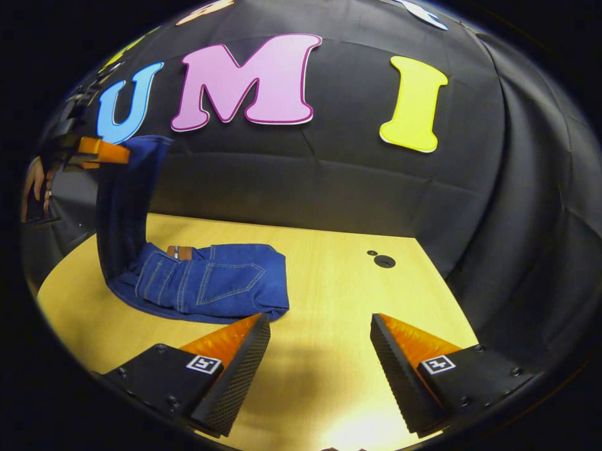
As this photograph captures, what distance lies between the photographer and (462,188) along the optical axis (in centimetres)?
40.4

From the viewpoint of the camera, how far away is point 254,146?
0.444 meters

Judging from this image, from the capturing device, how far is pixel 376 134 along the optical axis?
38.5 cm

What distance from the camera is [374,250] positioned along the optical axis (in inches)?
19.33

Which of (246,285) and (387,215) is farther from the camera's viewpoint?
(387,215)

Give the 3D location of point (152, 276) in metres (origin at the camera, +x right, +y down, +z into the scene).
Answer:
(-0.297, 0.110, 0.303)

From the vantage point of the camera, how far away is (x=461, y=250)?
0.513 metres

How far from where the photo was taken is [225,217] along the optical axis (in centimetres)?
61.4

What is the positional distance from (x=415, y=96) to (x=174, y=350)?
0.566 m

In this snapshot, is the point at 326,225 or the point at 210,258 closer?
the point at 210,258

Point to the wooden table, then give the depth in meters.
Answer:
(326, 269), 0.430 meters

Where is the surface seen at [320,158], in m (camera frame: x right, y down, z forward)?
(0.044, -0.178, 0.445)

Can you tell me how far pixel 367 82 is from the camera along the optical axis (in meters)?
0.313

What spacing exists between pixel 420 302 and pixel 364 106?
0.479m

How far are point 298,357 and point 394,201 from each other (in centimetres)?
45.4

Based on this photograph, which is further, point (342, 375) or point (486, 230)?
point (486, 230)

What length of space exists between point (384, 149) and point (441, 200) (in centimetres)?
22.7

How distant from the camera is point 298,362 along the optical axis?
22.0 cm
